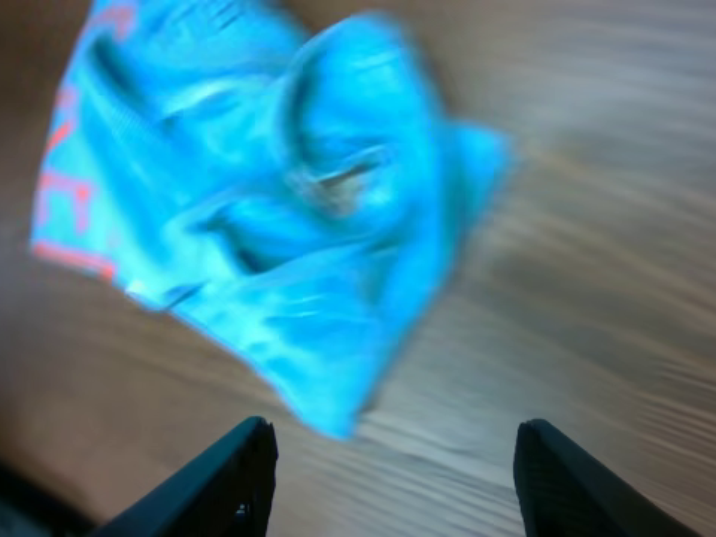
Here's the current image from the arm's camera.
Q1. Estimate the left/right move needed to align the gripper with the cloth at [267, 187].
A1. left 64 mm

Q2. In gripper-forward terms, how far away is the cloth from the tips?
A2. ~164 mm

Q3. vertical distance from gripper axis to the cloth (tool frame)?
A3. up 7 mm

